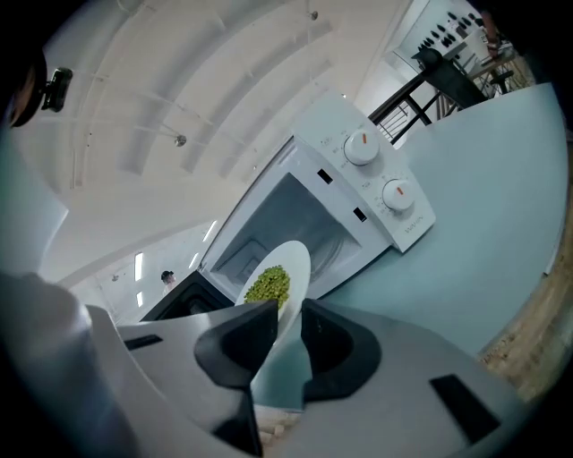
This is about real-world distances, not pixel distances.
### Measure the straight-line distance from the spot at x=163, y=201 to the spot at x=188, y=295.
~313.3 cm

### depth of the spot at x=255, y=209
~22.2 cm

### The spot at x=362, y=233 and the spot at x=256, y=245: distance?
~40.6 cm

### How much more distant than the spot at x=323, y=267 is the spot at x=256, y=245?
~25.4 cm

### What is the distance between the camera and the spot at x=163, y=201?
~216.1 cm

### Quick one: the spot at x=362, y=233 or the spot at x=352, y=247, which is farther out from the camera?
The spot at x=352, y=247

